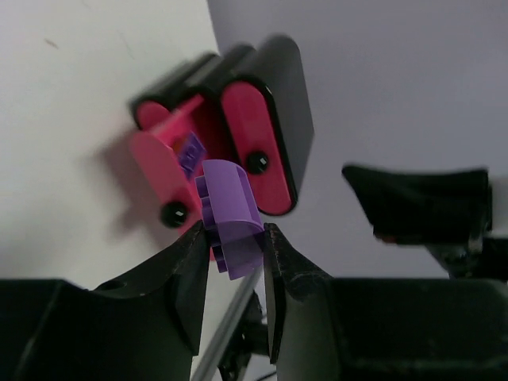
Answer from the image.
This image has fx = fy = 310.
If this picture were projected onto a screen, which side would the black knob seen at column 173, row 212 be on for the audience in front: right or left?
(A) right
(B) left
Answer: B
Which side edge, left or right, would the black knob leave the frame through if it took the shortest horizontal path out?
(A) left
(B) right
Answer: A
